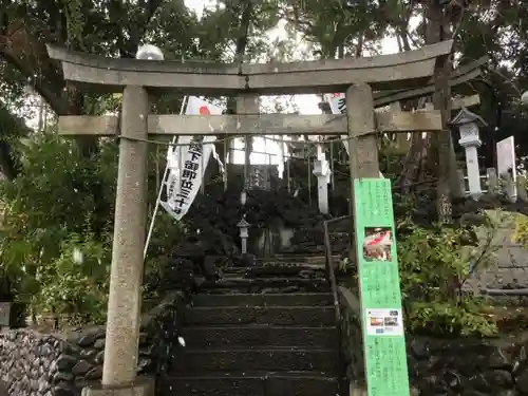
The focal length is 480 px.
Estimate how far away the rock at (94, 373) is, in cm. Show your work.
Endpoints: (85, 375), (102, 375)
Real size ≈ 20.7 cm
Size in the image = 102 − 85 = 17 px
Depth = focal length × real size ÷ size in the image = 480 × 20.7 ÷ 17 = 584.5 cm
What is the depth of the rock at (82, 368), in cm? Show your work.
Endpoints: (75, 374), (88, 361)
Real size ≈ 23.0 cm
Size in the image = √((88 − 75)² + (374 − 361)²) = 18 px
Depth = focal length × real size ÷ size in the image = 480 × 23.0 ÷ 18 = 613.3 cm
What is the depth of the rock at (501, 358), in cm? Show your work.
Endpoints: (488, 361), (511, 361)
Real size ≈ 24.5 cm
Size in the image = 511 − 488 = 23 px
Depth = focal length × real size ÷ size in the image = 480 × 24.5 ÷ 23 = 511.3 cm
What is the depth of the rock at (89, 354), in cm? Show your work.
Endpoints: (80, 353), (100, 353)
Real size ≈ 25.6 cm
Size in the image = 100 − 80 = 20 px
Depth = focal length × real size ÷ size in the image = 480 × 25.6 ÷ 20 = 614.4 cm
